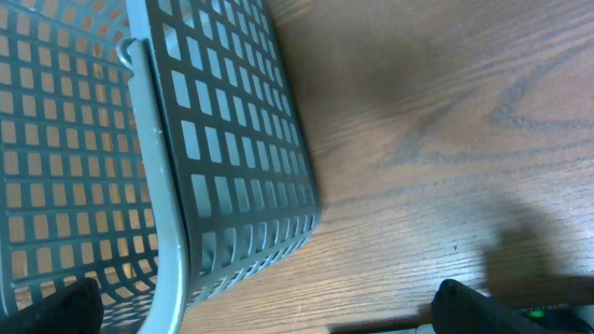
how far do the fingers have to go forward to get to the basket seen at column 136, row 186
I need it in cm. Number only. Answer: 30.4
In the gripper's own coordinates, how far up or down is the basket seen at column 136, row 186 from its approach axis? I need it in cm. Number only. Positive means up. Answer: -12.8
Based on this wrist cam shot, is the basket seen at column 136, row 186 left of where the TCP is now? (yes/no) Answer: Yes
